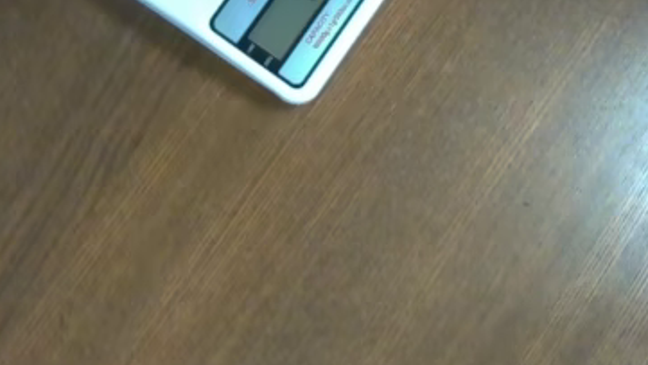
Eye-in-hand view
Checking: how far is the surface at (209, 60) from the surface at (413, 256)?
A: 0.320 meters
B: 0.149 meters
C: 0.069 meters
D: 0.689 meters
B: 0.149 meters
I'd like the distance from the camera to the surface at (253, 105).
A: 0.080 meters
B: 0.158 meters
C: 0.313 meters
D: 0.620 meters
C: 0.313 meters
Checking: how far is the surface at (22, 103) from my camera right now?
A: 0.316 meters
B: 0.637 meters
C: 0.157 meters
A: 0.316 meters
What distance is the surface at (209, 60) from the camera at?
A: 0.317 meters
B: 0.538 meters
A: 0.317 meters
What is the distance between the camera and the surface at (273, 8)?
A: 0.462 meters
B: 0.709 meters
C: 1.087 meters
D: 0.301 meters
D: 0.301 meters
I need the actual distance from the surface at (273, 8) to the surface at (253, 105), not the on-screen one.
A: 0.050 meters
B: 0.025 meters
A: 0.050 meters
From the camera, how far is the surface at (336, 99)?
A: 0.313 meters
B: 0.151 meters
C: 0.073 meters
A: 0.313 meters
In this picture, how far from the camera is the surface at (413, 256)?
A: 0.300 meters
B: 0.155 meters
A: 0.300 meters
